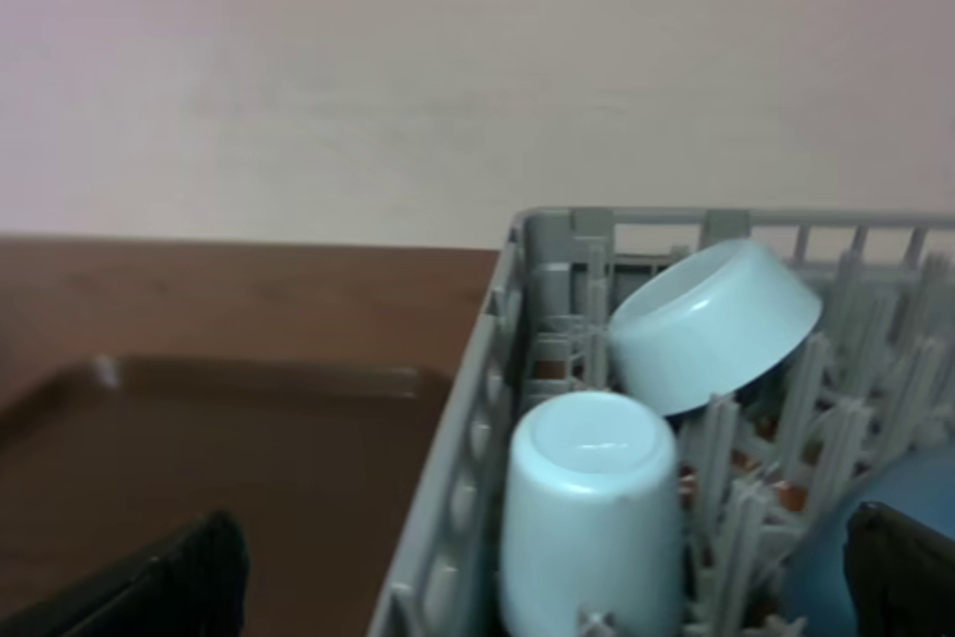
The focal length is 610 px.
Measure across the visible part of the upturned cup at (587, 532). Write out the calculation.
Actual span ≈ 6.4 cm
Opposite edges: (502, 532), (683, 532)
Span in the image = 683 − 502 = 181 px
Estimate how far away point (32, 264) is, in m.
0.617
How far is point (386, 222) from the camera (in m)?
0.628
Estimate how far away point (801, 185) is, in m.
0.552
